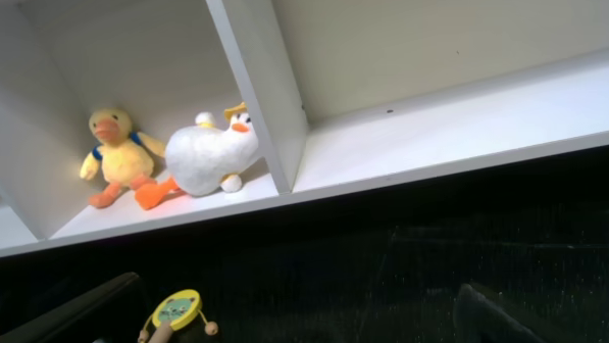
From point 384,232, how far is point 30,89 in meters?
0.465

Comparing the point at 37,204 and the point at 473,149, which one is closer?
the point at 473,149

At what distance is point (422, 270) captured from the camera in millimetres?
304

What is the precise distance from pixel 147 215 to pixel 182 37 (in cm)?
22.8

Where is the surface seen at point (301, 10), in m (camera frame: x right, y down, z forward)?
(-0.004, -0.203, 0.426)

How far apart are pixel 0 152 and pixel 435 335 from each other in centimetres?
48.0

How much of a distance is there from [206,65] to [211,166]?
16.6 centimetres

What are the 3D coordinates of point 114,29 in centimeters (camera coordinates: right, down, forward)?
(-24.2, -18.2, 42.8)

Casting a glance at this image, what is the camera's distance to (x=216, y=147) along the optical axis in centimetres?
34.4

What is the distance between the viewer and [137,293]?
9.0cm

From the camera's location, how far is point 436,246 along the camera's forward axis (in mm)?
325

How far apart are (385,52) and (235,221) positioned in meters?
0.309

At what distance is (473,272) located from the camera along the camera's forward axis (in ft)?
0.937

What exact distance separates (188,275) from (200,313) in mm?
81

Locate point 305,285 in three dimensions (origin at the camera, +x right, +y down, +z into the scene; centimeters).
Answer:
(0.1, 11.3, 32.8)

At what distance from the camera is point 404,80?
459mm

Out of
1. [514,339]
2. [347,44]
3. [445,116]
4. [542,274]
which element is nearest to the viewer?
[514,339]

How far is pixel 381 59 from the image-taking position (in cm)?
44.9

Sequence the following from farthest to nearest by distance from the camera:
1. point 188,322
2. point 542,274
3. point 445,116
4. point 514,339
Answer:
point 445,116 → point 188,322 → point 542,274 → point 514,339

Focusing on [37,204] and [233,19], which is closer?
[233,19]

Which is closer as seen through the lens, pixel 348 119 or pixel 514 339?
pixel 514 339

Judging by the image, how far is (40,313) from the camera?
1.380 feet

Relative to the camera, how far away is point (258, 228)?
446mm
